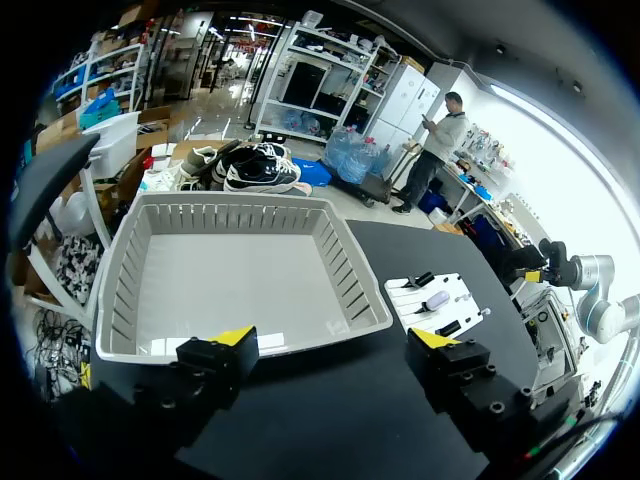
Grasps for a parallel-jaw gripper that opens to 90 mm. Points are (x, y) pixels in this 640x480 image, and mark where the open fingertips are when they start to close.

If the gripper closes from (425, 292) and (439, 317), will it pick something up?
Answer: Yes

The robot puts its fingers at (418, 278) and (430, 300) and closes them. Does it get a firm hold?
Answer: No

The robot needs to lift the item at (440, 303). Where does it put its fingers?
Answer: [[426, 294], [438, 314]]

